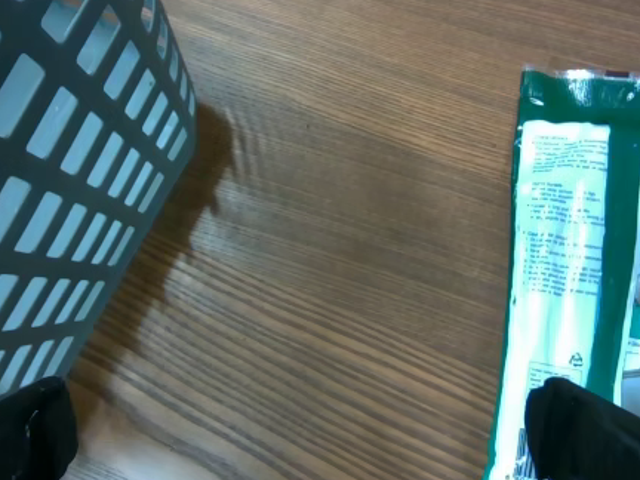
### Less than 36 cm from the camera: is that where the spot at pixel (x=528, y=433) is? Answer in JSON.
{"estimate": true}

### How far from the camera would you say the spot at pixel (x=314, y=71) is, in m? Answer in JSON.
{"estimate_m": 0.349}

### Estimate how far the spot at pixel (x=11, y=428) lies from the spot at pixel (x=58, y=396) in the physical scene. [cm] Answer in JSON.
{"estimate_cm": 1.5}

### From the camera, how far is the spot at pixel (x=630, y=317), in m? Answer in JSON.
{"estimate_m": 0.288}

